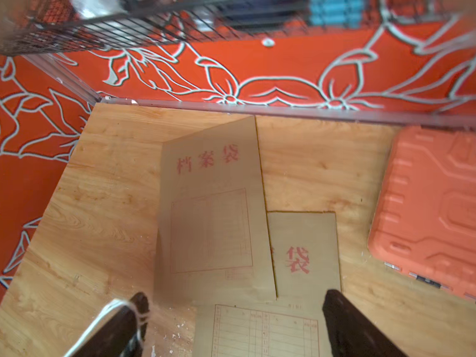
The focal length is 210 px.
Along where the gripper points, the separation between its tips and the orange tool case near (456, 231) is 0.142 metres.
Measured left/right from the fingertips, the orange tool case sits 0.264 metres to the right.
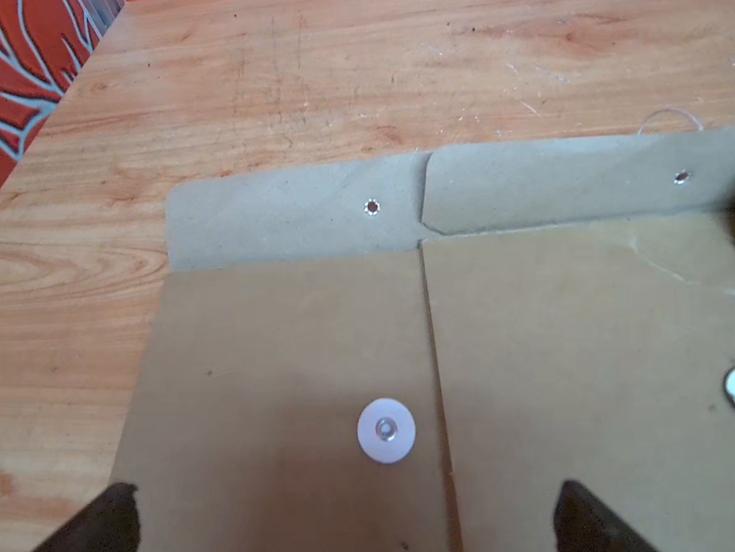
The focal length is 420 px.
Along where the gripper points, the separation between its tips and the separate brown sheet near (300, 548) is 0.031 metres.
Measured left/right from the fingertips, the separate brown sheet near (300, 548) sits 0.016 metres to the left.
